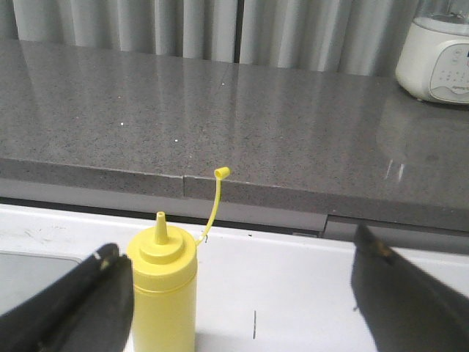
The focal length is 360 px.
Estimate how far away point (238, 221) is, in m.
0.578
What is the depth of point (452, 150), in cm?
66.9
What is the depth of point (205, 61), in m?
1.063
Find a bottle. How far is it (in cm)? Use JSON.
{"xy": [162, 252], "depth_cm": 29.2}
